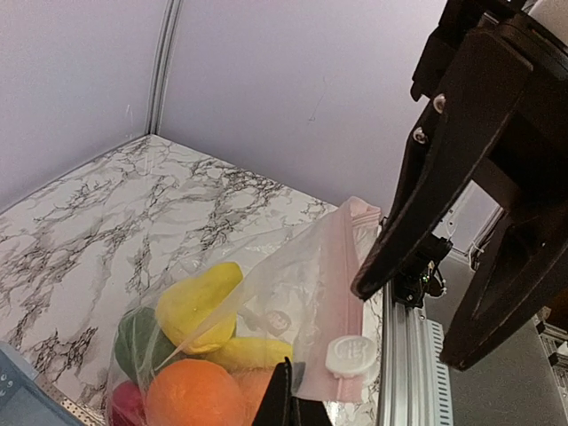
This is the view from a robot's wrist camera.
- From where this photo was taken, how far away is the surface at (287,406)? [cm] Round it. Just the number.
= 7
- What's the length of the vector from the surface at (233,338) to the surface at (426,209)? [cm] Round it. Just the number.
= 22
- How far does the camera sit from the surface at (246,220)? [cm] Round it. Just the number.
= 60
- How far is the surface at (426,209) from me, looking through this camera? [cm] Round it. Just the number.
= 7
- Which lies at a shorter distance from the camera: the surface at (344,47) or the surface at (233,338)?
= surface at (233,338)
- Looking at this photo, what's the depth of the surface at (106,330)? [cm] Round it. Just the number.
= 32
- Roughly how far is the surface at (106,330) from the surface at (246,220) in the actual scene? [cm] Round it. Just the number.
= 35
